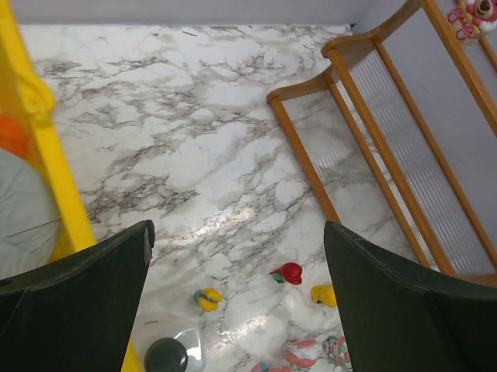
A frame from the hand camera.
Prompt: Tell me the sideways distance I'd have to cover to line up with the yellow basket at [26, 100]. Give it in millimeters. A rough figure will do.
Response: left by 151 millimetres

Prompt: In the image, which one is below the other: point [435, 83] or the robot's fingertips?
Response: the robot's fingertips

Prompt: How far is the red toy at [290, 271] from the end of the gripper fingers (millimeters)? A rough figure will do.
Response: roughly 354 millimetres

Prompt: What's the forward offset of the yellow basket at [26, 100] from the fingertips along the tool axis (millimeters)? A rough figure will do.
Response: roughly 103 millimetres

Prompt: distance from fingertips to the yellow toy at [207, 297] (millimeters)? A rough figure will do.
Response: roughly 297 millimetres

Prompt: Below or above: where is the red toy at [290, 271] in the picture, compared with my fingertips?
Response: below

